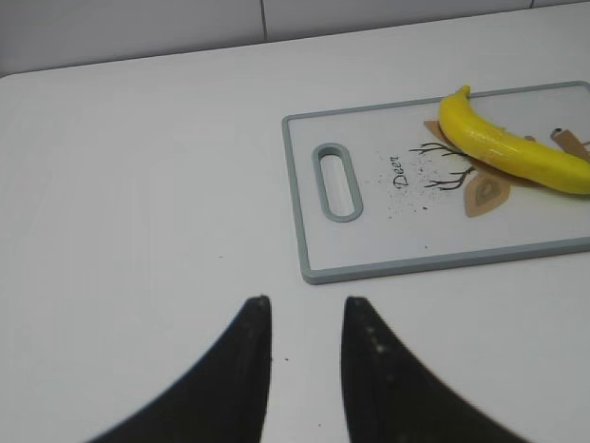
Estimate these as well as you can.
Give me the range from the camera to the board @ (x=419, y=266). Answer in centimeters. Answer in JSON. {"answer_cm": 40.9}
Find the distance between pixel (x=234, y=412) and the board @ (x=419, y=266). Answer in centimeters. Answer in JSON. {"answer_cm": 35.8}
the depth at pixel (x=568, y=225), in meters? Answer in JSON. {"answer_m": 0.426}
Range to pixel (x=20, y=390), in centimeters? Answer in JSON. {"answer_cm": 36.7}
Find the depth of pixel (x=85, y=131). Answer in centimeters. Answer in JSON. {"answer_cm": 57.1}
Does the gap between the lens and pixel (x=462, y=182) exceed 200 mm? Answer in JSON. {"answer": true}
